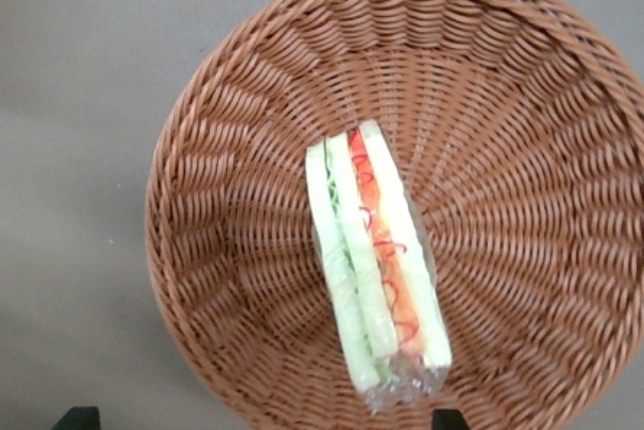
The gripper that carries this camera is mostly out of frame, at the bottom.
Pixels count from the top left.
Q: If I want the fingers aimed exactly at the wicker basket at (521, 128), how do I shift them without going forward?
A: 140 millimeters to the right, then 88 millimeters up
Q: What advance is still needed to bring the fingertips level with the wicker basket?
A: 190 millimeters
